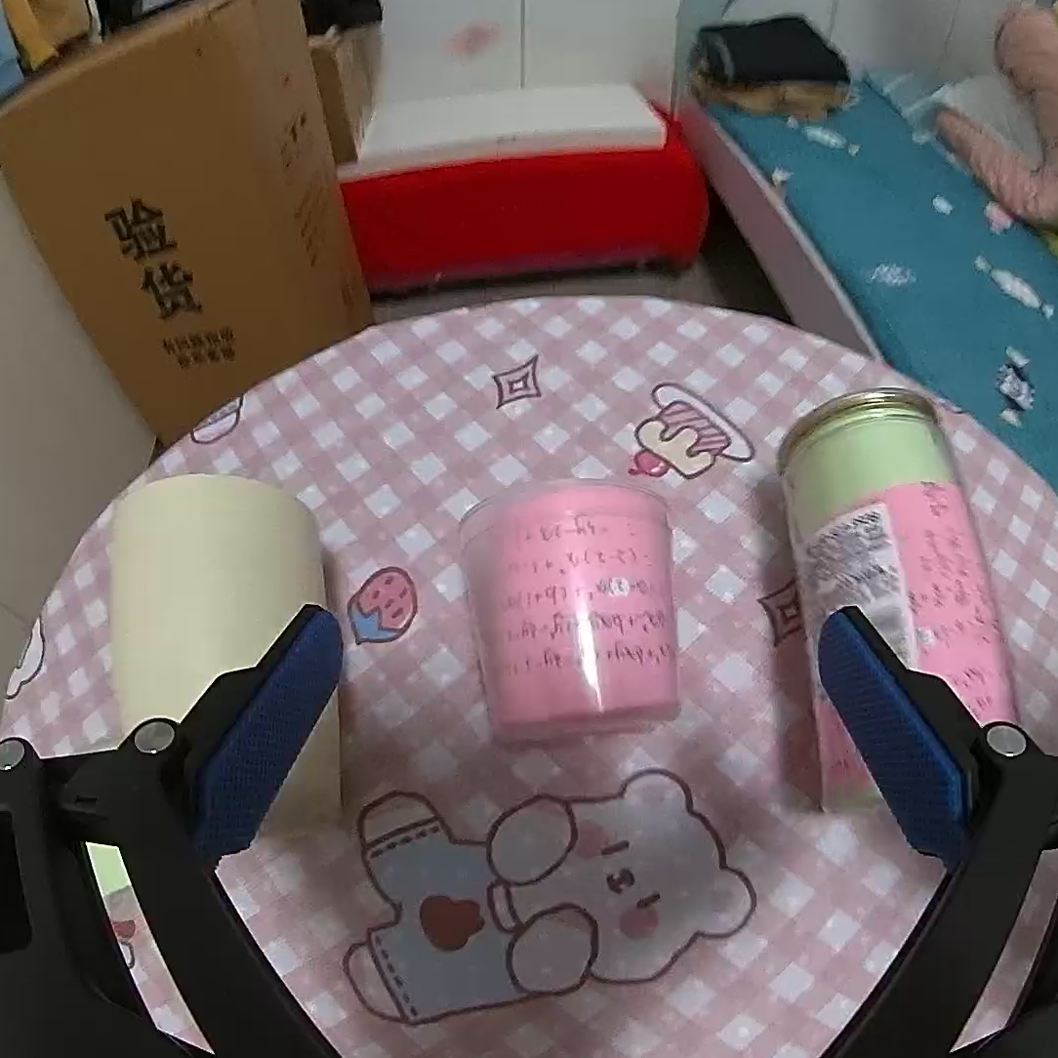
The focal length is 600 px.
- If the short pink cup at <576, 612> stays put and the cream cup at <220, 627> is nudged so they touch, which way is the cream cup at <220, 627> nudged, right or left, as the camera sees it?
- right
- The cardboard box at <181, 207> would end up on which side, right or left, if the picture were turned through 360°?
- left
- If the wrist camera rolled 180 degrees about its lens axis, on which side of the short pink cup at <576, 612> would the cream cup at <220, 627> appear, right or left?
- right
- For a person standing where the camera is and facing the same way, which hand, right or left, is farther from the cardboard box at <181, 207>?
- right
